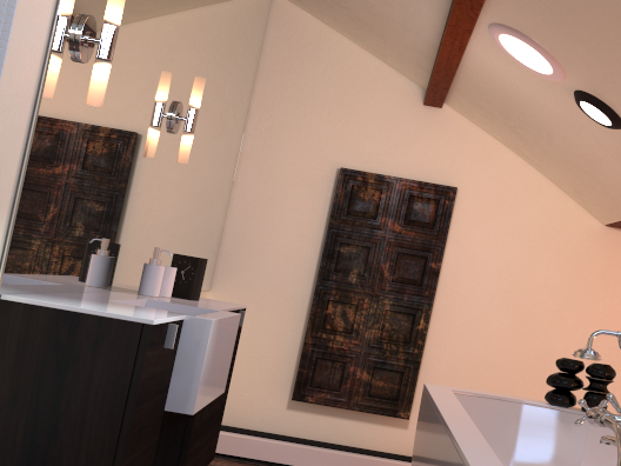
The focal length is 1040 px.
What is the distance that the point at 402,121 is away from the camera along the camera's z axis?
18.8ft

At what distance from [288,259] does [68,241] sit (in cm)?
280

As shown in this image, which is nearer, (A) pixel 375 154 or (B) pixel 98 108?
(B) pixel 98 108

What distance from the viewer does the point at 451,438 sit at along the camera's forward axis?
2.83 m

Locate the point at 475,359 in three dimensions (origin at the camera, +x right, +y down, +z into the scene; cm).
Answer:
(90, 69, 561)

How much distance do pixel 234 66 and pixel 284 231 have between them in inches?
41.3

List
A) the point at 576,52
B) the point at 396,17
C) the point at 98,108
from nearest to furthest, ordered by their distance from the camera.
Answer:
the point at 98,108, the point at 576,52, the point at 396,17

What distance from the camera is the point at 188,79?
4084 mm

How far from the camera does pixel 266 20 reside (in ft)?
18.9

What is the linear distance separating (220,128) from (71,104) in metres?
2.27

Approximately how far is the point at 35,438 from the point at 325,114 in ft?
11.6

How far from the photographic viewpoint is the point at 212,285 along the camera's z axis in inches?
225

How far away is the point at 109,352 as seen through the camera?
2483 millimetres

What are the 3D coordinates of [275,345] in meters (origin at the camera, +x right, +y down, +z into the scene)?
(-0.19, 0.61, 5.68)

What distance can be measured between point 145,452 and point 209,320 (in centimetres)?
40

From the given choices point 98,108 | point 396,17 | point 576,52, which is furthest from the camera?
point 396,17

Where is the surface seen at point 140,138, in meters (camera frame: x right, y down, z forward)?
(-0.56, -0.31, 3.52)

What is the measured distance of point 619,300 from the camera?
5583 millimetres

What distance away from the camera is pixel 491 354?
5610 millimetres

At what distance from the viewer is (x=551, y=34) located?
3.55m

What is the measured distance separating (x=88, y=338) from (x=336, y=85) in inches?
138

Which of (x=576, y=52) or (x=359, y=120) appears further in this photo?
(x=359, y=120)
